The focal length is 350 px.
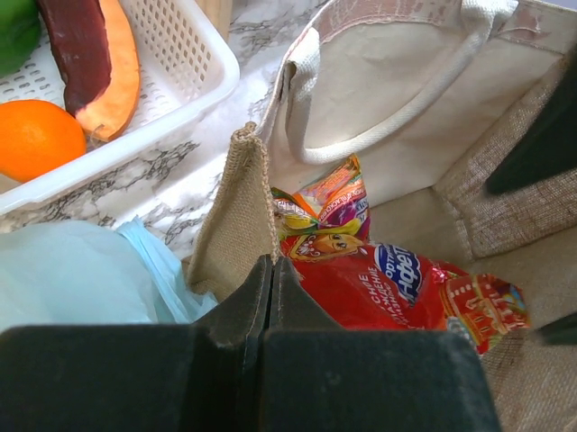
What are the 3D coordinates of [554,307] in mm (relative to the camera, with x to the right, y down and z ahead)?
(180, 60, 238)

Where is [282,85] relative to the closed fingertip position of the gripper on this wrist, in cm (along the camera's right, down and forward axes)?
(0.2, -9.0, 3.6)

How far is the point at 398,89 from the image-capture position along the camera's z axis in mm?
300

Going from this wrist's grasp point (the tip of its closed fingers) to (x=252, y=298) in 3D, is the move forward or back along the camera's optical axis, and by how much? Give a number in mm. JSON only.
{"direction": "back", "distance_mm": 52}

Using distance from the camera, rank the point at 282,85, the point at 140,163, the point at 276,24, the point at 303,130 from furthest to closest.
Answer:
the point at 276,24, the point at 140,163, the point at 303,130, the point at 282,85

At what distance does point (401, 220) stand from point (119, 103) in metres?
0.345

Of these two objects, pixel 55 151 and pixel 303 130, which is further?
pixel 55 151

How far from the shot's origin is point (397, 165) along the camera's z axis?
0.395 meters

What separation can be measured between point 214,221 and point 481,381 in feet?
0.559

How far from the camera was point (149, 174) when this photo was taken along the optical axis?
1.249 feet

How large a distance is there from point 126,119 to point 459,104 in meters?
0.324

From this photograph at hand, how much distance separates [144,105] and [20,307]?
9.91 inches

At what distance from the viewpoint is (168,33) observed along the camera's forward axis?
0.365 meters

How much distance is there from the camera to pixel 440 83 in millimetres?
289

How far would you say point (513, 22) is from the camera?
25.0cm

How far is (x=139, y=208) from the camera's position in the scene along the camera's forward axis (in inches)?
14.52

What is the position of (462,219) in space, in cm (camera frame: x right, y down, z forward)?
(21.0, -0.1, 42.8)

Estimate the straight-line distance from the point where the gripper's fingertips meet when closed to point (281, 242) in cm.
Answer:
17.6

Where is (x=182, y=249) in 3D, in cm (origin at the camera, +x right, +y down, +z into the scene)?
(-11.3, 3.1, 36.7)

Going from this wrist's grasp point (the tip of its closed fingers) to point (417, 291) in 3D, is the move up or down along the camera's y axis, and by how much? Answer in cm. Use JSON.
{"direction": "down", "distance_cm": 3.7}

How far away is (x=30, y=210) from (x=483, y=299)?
1.322ft

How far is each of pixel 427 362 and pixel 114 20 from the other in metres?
0.464

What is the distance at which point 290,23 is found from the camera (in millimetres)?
485

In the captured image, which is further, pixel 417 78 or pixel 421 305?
pixel 417 78

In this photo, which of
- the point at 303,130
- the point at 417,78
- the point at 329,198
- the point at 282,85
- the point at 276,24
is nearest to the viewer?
the point at 282,85

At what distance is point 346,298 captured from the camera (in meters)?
0.244
